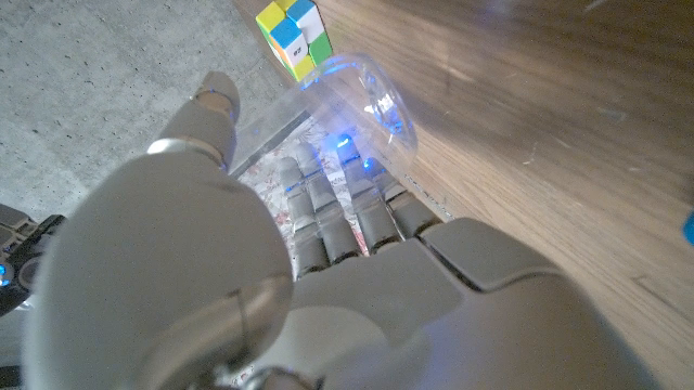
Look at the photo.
cube pixel	297,31
